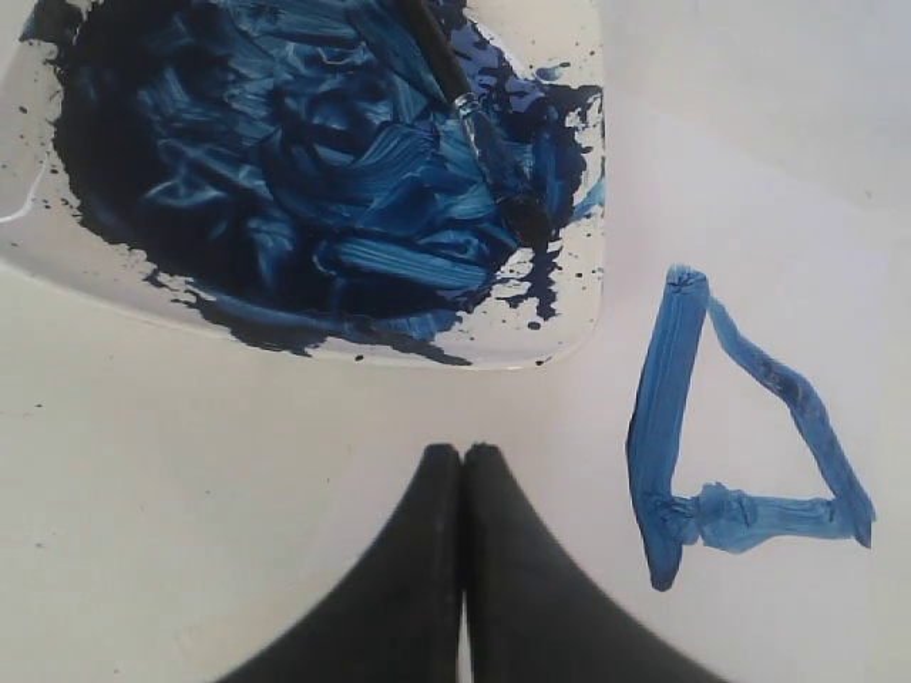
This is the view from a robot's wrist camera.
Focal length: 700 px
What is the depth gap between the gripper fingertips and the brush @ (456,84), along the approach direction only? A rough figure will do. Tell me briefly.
24 centimeters from the fingertips.
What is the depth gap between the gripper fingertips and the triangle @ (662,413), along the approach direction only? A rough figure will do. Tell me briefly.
16 centimeters from the fingertips.
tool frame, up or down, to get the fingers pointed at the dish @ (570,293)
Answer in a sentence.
For pointing at the dish @ (570,293), the required vertical shift in the gripper frame is down.
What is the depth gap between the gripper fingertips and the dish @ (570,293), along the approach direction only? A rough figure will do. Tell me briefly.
17 centimeters from the fingertips.
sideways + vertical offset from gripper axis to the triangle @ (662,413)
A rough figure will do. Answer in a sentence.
The in-plane displacement from the gripper axis to the triangle @ (662,413) amounts to 9 centimeters to the right and 7 centimeters down.
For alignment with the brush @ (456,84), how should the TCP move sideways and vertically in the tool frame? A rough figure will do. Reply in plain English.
0 centimeters to the left and 6 centimeters up in the gripper's frame.
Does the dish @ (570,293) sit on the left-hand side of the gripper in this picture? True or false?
False
